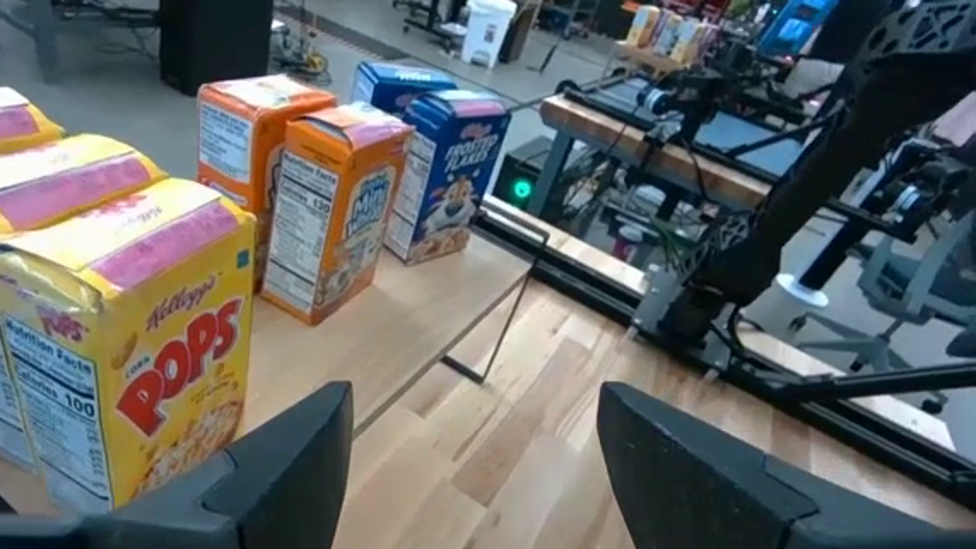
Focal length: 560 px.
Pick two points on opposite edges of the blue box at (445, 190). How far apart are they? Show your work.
Actual span ≈ 12.8 cm
Edges: (435, 256), (461, 90)
Apparent span = √((461 - 435)² + (256 - 90)²) = 168 px
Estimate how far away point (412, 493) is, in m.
0.45
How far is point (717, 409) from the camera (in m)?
0.64
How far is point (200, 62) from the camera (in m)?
3.10
